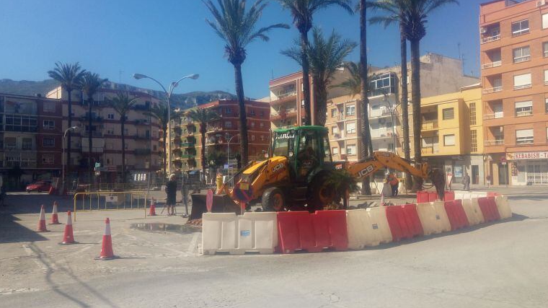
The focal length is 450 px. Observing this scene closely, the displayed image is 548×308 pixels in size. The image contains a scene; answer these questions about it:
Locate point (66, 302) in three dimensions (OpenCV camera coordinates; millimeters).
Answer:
(-3096, 2219, 6775)

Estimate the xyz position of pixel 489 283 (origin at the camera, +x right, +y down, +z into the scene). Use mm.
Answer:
(3512, 2106, 7389)

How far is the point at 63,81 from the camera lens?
204 feet

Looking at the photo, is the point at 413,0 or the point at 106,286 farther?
the point at 413,0

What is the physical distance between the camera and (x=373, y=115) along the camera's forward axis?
201 feet

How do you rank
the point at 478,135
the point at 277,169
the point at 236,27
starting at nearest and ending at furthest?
the point at 277,169, the point at 236,27, the point at 478,135

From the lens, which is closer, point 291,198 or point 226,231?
point 226,231

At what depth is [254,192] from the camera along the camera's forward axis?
49.2ft

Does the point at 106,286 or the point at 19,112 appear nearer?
the point at 106,286

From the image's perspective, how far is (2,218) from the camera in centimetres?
2066

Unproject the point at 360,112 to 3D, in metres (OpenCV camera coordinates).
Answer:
(11.68, -5.57, 61.39)

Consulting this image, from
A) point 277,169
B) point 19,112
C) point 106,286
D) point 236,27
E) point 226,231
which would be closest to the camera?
point 106,286

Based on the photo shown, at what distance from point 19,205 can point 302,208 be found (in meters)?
23.9

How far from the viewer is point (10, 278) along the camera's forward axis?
842 centimetres

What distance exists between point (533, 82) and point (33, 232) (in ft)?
152

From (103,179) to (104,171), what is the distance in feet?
6.83

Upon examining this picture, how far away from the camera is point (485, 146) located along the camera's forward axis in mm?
49899

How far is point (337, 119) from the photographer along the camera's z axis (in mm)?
65360

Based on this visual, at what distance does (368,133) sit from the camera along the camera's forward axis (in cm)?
3094

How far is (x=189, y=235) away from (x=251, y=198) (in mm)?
2254

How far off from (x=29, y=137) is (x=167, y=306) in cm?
7266

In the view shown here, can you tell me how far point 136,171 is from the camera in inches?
3080

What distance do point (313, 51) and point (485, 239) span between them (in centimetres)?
1915
